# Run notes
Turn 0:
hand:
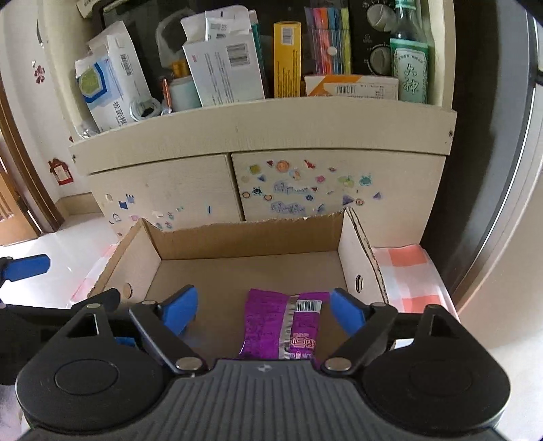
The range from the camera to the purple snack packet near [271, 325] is 22.3 cm.
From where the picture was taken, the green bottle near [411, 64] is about 20.3 cm away.
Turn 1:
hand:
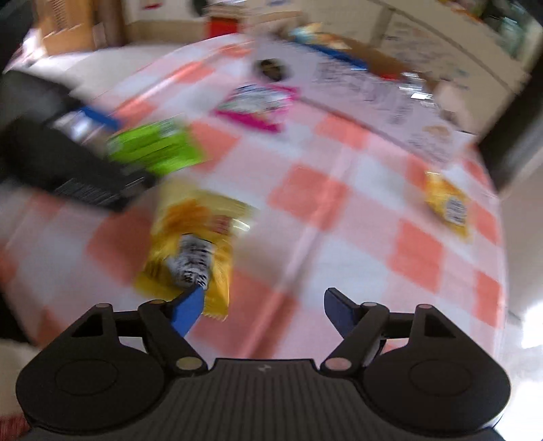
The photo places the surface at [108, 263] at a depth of 16.1 cm.
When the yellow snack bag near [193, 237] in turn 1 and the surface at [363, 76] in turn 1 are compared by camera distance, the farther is the surface at [363, 76] in turn 1.
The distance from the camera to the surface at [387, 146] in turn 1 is 25.6 cm.
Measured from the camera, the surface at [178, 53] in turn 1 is 31.7 cm away.
